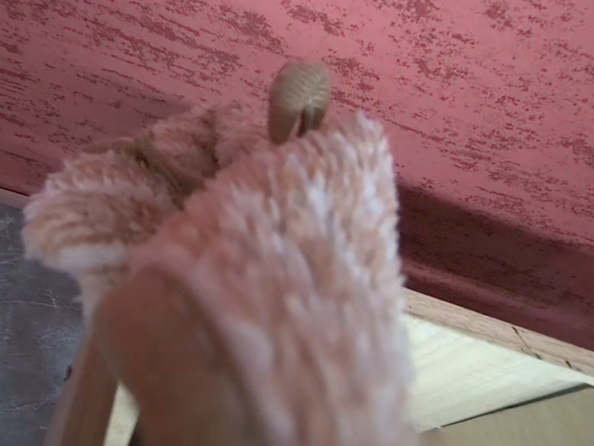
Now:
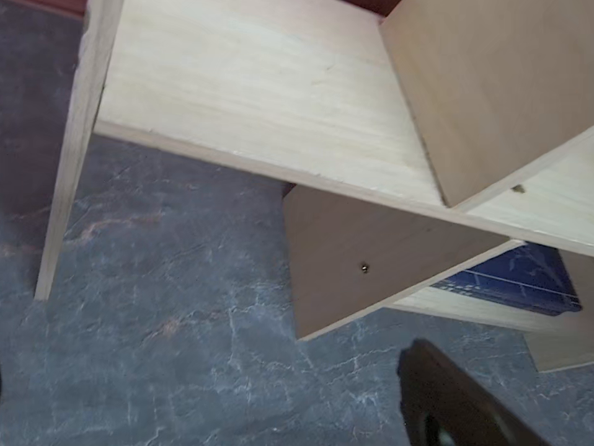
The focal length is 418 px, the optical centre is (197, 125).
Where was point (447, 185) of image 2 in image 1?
out of view
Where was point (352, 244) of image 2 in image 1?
out of view
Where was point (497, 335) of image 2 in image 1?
out of view
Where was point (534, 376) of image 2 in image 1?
out of view
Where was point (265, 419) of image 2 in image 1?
out of view
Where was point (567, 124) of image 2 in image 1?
out of view
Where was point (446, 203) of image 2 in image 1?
out of view
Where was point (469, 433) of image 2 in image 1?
on the gripper
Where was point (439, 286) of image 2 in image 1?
out of view
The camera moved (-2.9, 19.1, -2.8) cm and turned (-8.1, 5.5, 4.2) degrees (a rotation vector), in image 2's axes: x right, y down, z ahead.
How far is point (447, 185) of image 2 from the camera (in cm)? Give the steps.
Match in image 1: out of view, so can't triangulate
Estimated depth ≈ 22.1 cm
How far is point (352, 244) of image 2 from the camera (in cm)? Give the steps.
Match in image 1: out of view, so can't triangulate
Estimated depth ≈ 36.8 cm
